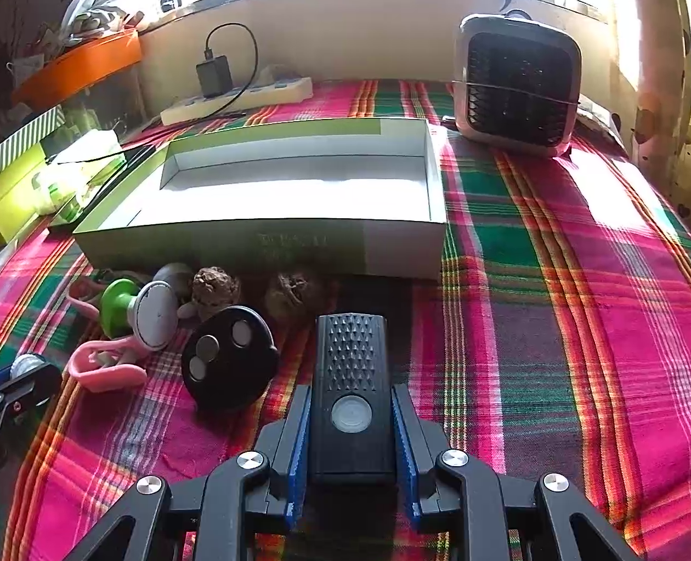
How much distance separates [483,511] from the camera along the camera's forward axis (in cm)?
5.4

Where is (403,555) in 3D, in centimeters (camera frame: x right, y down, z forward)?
(1.9, 9.0, 8.3)

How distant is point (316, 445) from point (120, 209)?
0.816 ft

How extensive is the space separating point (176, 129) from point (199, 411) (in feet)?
1.561

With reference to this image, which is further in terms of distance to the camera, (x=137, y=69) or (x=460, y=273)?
(x=137, y=69)

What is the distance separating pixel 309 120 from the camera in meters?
0.261

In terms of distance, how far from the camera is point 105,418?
4.90 inches

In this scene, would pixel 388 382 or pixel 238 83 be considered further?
pixel 238 83

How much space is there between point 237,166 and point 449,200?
188 mm

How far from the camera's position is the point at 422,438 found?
0.267 feet

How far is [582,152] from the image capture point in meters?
0.297

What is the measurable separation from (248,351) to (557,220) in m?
0.216

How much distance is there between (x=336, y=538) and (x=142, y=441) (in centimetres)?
9.3

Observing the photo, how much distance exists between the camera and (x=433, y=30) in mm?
441

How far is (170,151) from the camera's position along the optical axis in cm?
28.3

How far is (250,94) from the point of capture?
1.429 ft

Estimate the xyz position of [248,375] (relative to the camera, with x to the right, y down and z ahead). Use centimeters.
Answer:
(-3.7, 3.5, 11.9)

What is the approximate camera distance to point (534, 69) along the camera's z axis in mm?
213

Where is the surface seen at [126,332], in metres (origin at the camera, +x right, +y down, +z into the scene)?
(-0.111, 0.024, 0.144)

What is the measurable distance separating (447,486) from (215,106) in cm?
55.3

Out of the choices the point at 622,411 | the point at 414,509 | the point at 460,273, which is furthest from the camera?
the point at 460,273

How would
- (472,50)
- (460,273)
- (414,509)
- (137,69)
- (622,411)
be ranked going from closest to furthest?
(414,509) → (622,411) → (460,273) → (472,50) → (137,69)

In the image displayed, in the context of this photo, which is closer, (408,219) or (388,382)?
(388,382)
